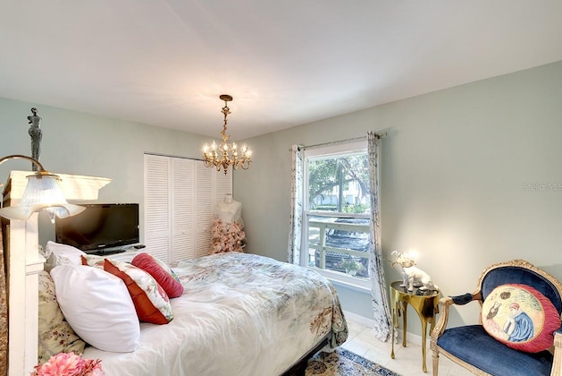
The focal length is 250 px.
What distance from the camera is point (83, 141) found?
310cm

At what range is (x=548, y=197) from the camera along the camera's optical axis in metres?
2.00

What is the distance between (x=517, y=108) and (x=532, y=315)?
1.63 meters

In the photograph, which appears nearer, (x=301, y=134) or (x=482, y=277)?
(x=482, y=277)

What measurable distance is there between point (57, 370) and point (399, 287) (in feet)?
8.12

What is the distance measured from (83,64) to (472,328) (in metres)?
3.70

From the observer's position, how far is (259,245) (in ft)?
13.8

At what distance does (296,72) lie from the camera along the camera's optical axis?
7.05 feet

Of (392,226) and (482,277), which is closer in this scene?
(482,277)

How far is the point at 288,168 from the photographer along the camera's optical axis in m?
3.81

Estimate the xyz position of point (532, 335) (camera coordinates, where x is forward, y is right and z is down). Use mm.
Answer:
(1615, 1626, 950)

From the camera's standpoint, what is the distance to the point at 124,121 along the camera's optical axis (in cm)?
344

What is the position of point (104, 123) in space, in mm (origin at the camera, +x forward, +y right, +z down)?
(3260, -2340, -855)

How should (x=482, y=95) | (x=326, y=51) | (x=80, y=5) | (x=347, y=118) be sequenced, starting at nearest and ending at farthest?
(x=80, y=5) < (x=326, y=51) < (x=482, y=95) < (x=347, y=118)

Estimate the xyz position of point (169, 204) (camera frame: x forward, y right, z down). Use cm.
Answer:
(388, -175, 26)

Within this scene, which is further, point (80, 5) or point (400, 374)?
point (400, 374)

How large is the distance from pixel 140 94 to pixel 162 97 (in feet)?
0.66

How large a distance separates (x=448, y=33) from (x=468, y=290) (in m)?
2.20

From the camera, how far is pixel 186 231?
4084 mm

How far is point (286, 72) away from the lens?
7.04 ft

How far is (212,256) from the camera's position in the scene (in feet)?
9.53

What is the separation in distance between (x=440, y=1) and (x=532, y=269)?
197cm

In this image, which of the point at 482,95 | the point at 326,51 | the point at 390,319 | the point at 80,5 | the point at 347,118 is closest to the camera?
the point at 80,5
